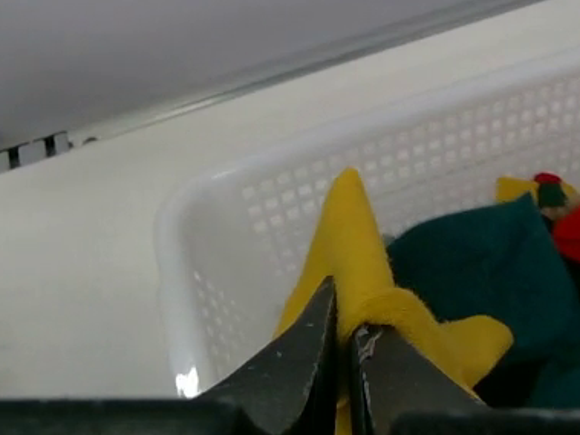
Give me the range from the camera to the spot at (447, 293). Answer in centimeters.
26.9 cm
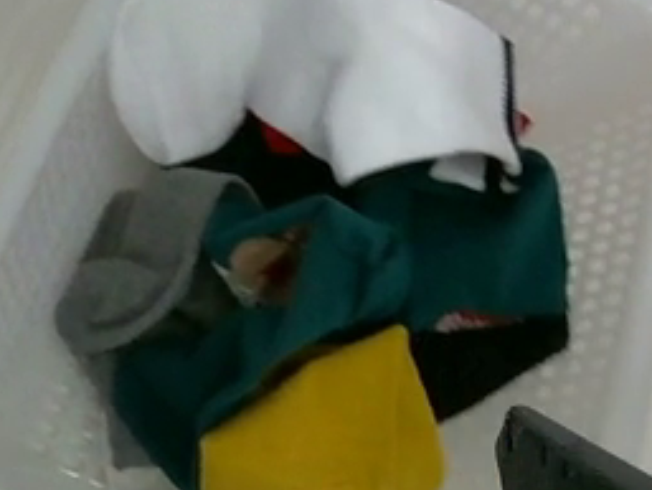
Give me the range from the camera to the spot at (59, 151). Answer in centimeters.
37.7 cm
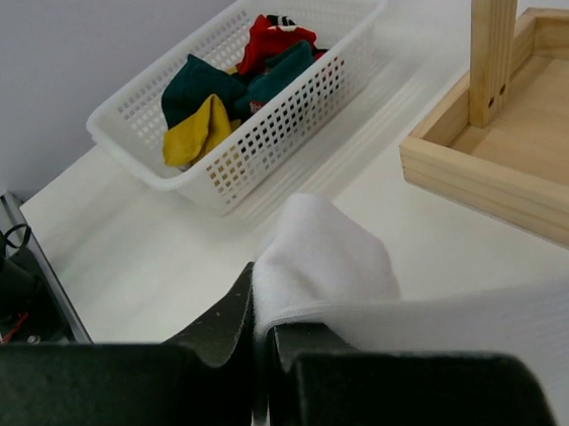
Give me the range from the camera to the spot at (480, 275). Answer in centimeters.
32.5 cm
